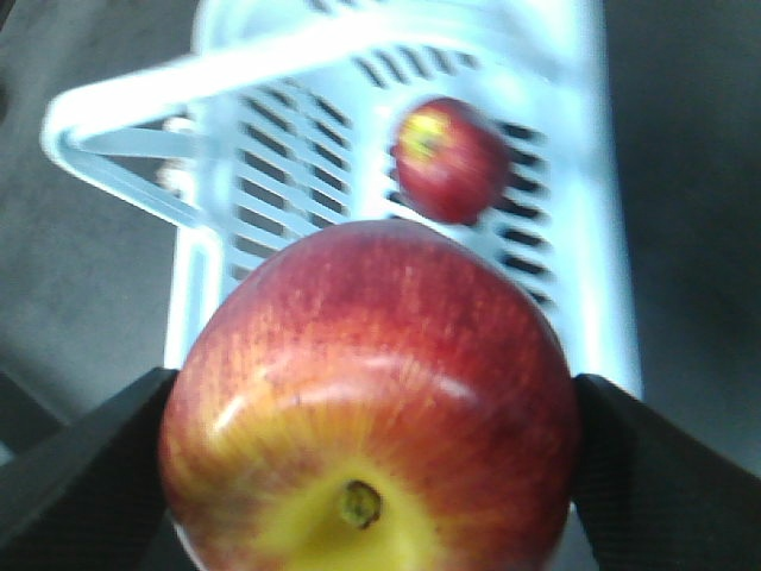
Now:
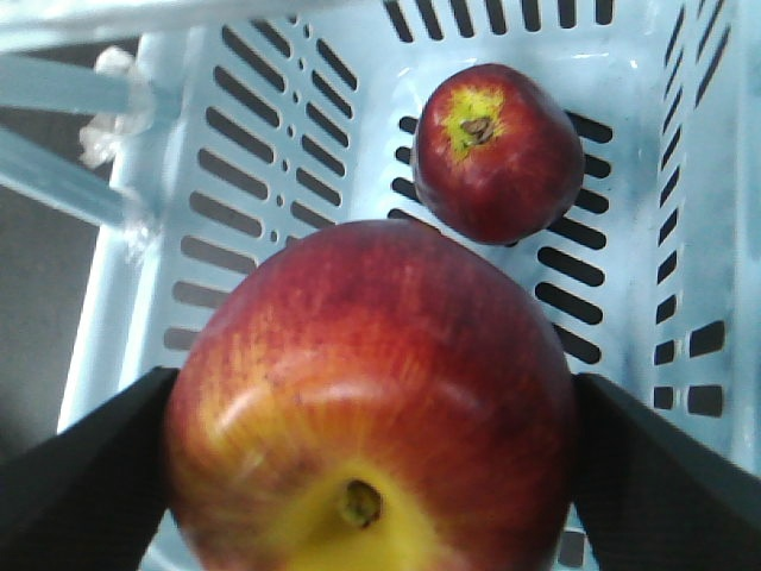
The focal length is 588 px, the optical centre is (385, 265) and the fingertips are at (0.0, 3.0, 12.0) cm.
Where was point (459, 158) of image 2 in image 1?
[423, 165]
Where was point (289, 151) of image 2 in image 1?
[303, 177]
